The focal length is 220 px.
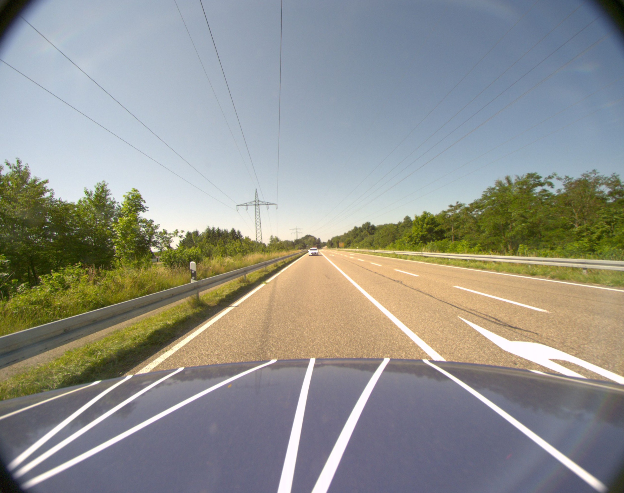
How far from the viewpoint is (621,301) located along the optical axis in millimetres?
5569

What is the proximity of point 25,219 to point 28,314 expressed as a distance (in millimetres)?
12539

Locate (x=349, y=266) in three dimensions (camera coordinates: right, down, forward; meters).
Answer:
(2.86, 1.40, 17.19)

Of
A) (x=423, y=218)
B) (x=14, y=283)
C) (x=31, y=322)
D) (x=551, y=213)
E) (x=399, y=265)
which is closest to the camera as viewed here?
(x=31, y=322)

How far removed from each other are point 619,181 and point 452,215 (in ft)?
43.7

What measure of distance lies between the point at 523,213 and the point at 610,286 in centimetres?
1516

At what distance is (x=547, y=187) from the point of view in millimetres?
20004

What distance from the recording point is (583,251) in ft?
43.7

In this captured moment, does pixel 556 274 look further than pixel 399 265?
No

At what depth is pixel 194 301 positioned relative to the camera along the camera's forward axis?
5623 millimetres

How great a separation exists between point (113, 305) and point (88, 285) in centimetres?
117

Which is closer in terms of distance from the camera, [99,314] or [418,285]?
[99,314]

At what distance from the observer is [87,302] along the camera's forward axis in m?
6.24

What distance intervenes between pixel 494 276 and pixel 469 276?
3.31ft

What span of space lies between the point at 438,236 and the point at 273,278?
28.3 meters

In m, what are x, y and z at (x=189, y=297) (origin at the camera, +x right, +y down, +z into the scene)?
(-3.07, 1.20, 5.44)

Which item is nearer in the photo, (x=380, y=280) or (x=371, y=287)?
(x=371, y=287)

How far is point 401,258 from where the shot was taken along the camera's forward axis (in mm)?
23255

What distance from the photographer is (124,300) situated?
24.3 feet

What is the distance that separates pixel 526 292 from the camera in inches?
273

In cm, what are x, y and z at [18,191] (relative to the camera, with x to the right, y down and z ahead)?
(-1744, -343, 1298)

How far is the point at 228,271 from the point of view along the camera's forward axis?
53.2ft

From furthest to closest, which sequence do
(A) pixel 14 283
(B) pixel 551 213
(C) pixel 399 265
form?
(B) pixel 551 213 → (C) pixel 399 265 → (A) pixel 14 283
